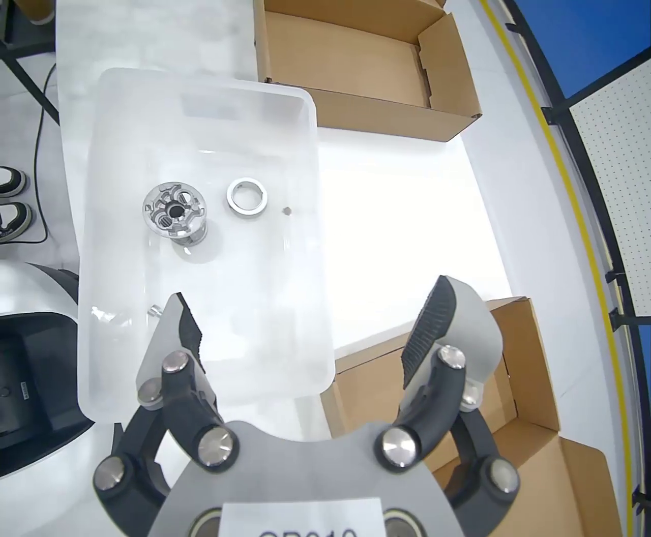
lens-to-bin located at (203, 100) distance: 25 centimetres
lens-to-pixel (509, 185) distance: 117 centimetres
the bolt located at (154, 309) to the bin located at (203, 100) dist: 23 centimetres
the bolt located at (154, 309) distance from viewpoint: 26 centimetres
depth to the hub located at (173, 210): 23 centimetres
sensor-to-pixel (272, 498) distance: 5 centimetres
